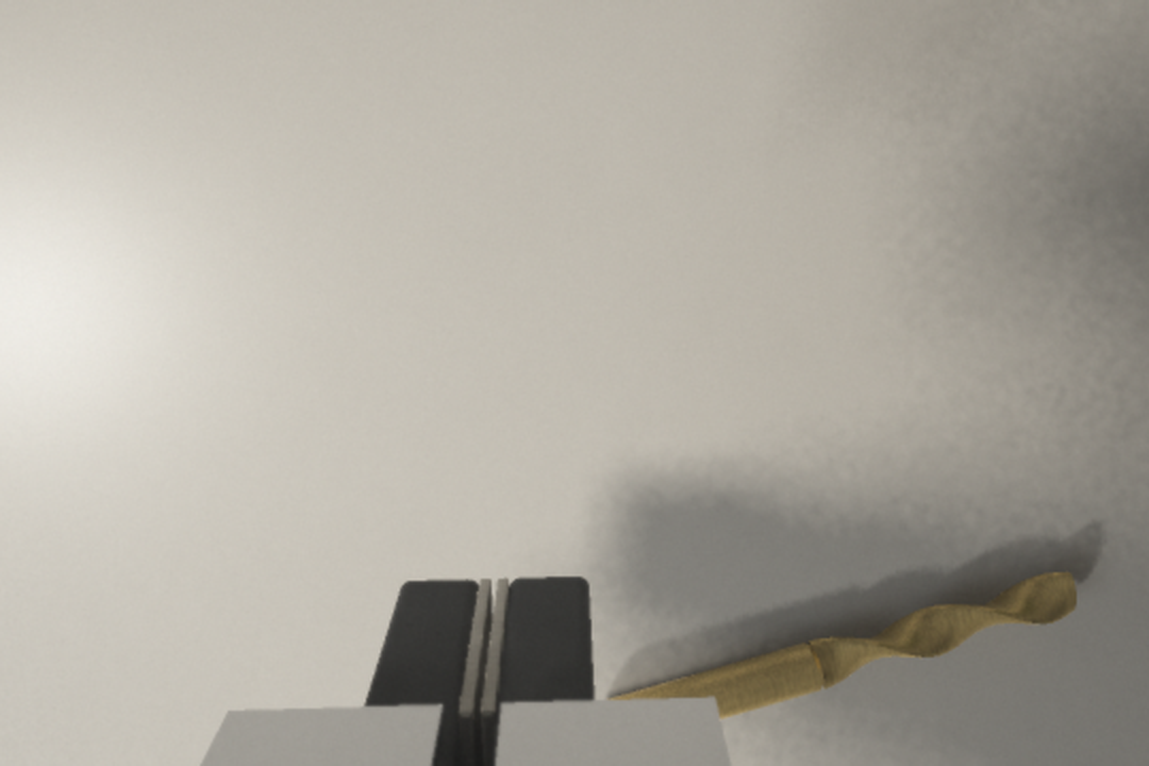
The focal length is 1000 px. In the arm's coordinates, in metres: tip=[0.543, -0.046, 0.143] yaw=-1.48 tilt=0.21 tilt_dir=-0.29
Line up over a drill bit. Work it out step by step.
Drill bit: at (854, 654)
Spot straight below the gripper: (495, 528)
Offset right in the picture: about 0.063 m
Offset up in the picture: about -0.025 m
Picture right, in the arm's axes = (cos(yaw), sin(yaw)) = (cos(-1.48), sin(-1.48)) = (0.091, -0.996)
Picture up, in the arm's axes = (-sin(yaw), cos(yaw)) = (0.996, 0.091)
Move = offset right * picture right + offset up * picture up = 0.063 * (0.091, -0.996) + (-0.025) * (0.996, 0.091) = (-0.019, -0.065) m
New position = tip + move = (0.543, -0.046) + (-0.019, -0.065) = (0.524, -0.111) m
Distance to move = sqrt((-0.019)^2 + (-0.065)^2) = 0.068 m
Lined up already (within 0.02 m)? 0.068 >= 0.02, so no
